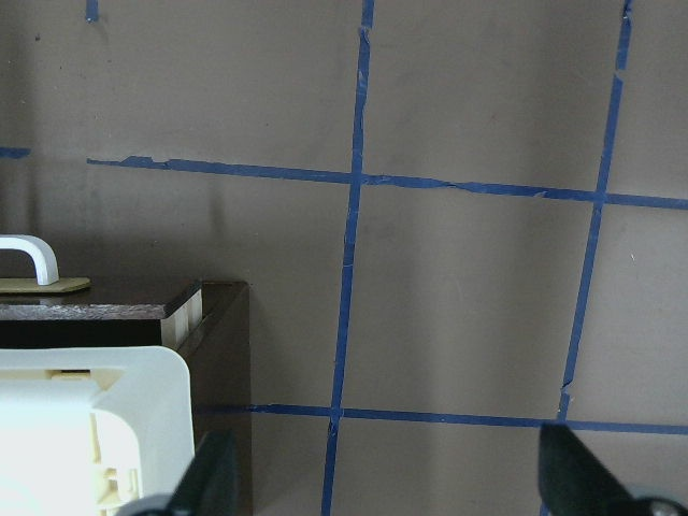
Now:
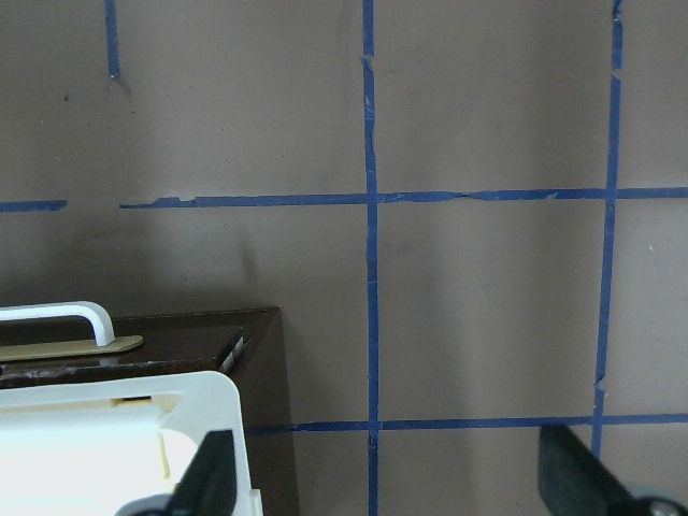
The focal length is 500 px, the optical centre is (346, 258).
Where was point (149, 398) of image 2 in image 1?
[88, 372]
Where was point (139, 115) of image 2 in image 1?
[114, 65]
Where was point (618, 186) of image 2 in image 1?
[608, 190]
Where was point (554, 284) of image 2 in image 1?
[532, 284]
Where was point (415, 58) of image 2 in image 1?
[414, 35]
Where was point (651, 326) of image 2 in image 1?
[625, 336]
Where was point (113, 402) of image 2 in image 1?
[48, 373]
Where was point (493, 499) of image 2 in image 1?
[449, 494]
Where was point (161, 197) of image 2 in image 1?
[133, 155]
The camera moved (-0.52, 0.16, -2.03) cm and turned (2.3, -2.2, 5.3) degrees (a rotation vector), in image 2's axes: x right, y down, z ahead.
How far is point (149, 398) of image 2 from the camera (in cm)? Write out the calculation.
Same point in image 1: (88, 372)
Lens distortion: small
With the camera's turn undone = (88, 372) rotated by (-2.3, 2.2, -5.3) degrees = (122, 413)
Parallax in x = 122 - 149 = -27 px
Pixels from centre = 122 - 346 = -224 px
Depth = (focal length × move right - pixels from centre × move ahead) / parallax = (500 × (-0.52) - (-224) × (-2.03)) / (-27) = (-260 - 454.72) / (-27) = -714.72 / (-27) = 26.5 cm
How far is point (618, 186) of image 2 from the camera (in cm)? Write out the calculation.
Same point in image 1: (608, 190)
Lens distortion: small
With the camera's turn undone = (608, 190) rotated by (-2.3, 2.2, -5.3) degrees = (625, 184)
Parallax in x = 625 - 618 = 7 px, too small to triangulate
Depth by eye ≈ 49.4 cm
